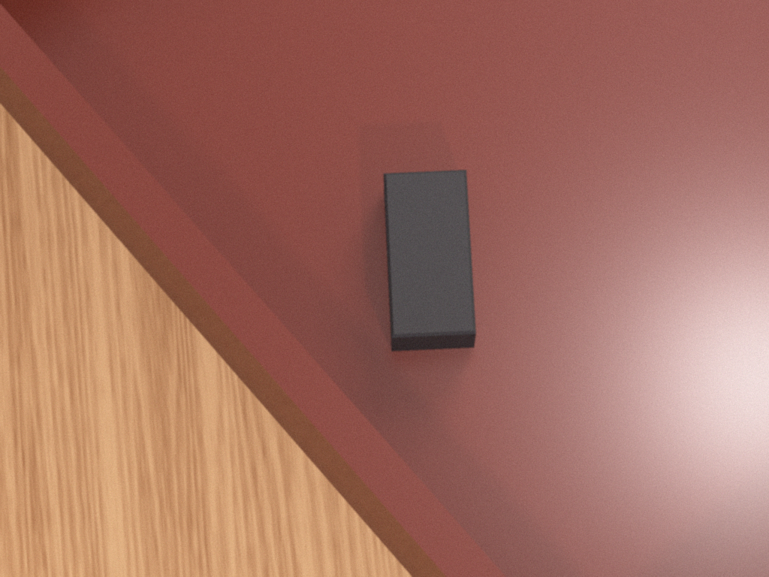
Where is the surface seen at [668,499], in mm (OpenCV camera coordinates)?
(92, 68, 682)

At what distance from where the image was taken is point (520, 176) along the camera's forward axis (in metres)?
0.713

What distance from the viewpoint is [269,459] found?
0.690 metres

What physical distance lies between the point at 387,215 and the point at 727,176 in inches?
4.68

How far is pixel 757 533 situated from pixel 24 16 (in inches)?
12.04

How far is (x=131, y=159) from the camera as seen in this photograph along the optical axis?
2.097ft

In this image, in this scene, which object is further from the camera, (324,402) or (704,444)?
(704,444)

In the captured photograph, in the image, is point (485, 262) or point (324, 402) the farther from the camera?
point (485, 262)

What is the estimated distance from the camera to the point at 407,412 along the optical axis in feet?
2.265

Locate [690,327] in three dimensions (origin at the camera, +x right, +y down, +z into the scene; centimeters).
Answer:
(10.2, 1.3, 69.8)

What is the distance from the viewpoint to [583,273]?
70.3 centimetres

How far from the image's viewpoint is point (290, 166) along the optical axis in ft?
2.344

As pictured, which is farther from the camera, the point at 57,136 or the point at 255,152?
the point at 255,152

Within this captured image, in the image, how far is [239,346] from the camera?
63.6 cm

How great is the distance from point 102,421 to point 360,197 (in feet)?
0.376

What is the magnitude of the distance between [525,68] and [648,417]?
129mm

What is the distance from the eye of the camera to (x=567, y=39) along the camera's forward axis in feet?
2.384
